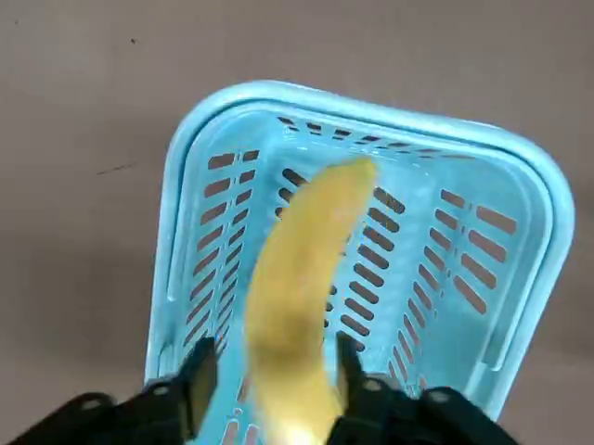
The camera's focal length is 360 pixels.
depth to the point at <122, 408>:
10.2cm
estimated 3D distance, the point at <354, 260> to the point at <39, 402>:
38.6cm
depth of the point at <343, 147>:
30.3cm
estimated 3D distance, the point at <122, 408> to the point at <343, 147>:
24.9cm
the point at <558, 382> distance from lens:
35.5cm
